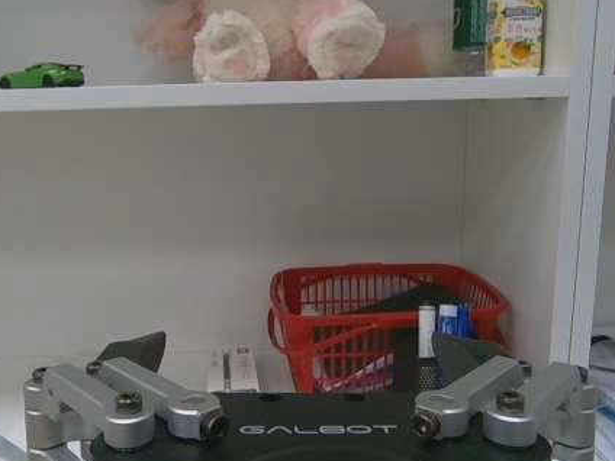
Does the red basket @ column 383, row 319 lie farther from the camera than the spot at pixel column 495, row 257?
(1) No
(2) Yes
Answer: 1
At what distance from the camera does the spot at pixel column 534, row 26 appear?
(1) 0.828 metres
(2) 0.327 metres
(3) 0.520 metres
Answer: 3
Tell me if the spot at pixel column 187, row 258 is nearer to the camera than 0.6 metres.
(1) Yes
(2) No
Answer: 2
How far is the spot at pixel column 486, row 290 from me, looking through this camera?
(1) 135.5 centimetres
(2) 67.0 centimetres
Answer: 2
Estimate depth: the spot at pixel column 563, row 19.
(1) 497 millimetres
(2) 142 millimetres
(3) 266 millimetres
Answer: 1
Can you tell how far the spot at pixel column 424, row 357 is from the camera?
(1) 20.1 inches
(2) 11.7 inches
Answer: 1
